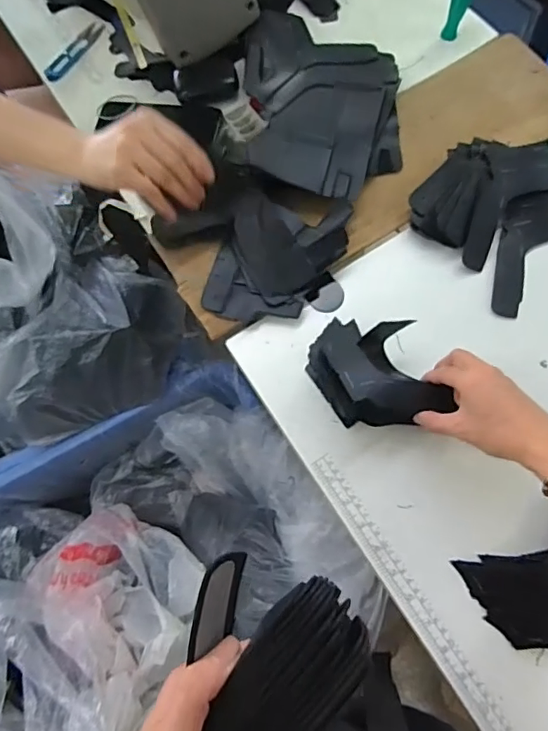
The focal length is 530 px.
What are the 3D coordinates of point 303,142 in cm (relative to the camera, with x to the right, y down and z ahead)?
(3.5, -26.5, 62.1)

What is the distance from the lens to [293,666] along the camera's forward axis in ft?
0.81

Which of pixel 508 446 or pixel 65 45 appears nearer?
pixel 508 446

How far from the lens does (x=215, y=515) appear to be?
76.4cm

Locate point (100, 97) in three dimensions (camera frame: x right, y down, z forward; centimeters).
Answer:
(-23.9, -37.0, 73.3)

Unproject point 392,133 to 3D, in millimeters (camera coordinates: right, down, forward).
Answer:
(150, -293, 656)

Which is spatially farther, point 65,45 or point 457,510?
point 65,45

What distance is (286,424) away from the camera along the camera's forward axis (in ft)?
1.82

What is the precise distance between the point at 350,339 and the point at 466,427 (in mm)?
143

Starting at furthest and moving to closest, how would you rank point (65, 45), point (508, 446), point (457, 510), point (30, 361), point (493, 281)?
point (65, 45) > point (30, 361) > point (493, 281) > point (457, 510) > point (508, 446)

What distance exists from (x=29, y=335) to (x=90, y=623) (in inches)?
14.83

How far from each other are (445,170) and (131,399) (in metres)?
0.51

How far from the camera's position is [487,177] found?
0.58 meters

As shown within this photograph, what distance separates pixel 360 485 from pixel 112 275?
47.1 centimetres

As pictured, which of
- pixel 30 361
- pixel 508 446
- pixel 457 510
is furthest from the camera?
pixel 30 361

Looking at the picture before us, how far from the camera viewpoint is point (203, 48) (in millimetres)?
704

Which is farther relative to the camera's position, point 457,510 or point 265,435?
point 265,435

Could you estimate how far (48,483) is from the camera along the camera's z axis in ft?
2.67

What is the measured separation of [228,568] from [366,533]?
280 millimetres

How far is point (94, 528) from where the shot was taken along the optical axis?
768mm

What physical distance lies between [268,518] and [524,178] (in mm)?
539

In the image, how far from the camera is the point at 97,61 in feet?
2.52

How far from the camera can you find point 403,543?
1.714 ft
